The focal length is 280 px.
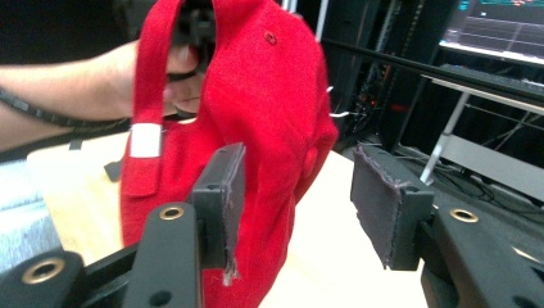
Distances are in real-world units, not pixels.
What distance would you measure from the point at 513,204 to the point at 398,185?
7.499 ft

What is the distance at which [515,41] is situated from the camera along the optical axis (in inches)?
50.71

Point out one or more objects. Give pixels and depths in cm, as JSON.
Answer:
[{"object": "lit monitor", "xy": [498, 22], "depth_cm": 131.3}]

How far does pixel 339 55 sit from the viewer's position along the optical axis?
1.71m

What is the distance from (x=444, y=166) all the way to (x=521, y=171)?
670mm

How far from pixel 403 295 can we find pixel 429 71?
0.99 meters

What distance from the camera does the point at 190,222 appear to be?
67mm

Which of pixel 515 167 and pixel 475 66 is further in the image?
pixel 475 66

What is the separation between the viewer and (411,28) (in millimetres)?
1919

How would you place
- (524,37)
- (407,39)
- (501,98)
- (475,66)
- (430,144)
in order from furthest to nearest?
1. (430,144)
2. (407,39)
3. (475,66)
4. (524,37)
5. (501,98)

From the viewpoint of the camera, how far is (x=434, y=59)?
5.073 ft

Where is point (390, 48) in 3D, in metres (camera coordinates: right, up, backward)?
(0.894, 0.793, -2.066)

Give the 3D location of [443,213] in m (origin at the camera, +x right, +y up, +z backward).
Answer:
(0.045, -0.016, -0.072)

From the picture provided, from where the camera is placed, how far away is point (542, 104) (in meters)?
0.89

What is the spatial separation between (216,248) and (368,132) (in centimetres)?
233.2

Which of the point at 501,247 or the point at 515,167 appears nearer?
the point at 501,247

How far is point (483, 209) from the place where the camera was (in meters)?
1.67

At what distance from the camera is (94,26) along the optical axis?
108.5 cm
